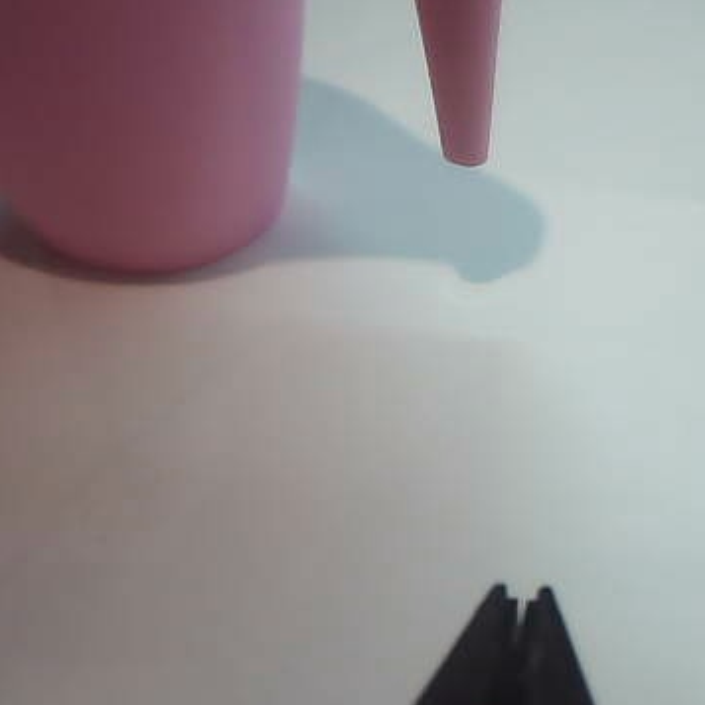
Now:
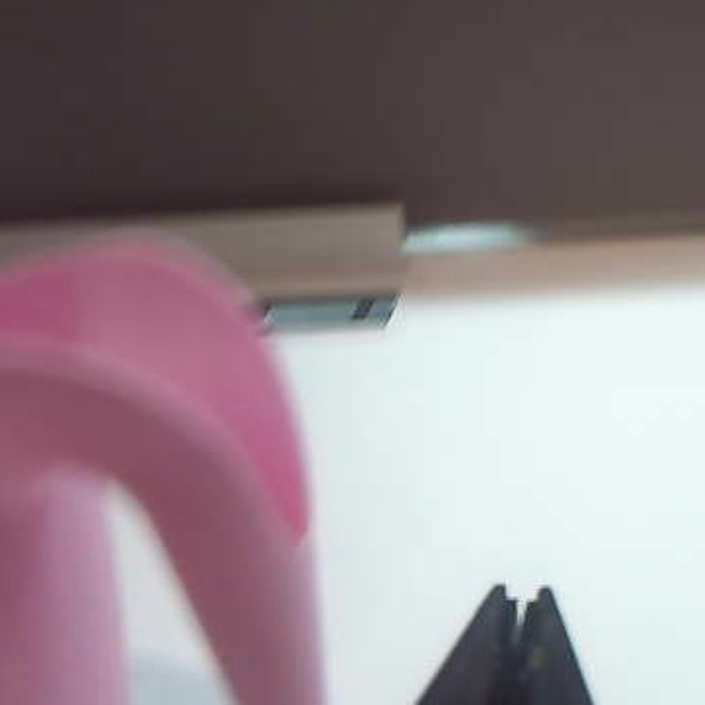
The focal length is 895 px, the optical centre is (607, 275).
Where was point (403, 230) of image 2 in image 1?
out of view
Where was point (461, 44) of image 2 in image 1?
out of view
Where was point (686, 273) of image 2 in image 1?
out of view
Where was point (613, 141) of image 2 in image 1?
out of view
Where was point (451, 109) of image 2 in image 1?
out of view
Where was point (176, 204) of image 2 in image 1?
out of view
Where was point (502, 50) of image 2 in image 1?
out of view
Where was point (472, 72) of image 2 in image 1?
out of view
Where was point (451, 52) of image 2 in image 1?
out of view
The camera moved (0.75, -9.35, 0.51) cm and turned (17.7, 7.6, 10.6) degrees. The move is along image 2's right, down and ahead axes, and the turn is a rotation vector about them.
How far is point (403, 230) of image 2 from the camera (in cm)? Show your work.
Same point in image 1: out of view, so can't triangulate
Depth ≈ 72.7 cm
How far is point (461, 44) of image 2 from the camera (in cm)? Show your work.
Same point in image 1: out of view, so can't triangulate
Depth ≈ 68.4 cm
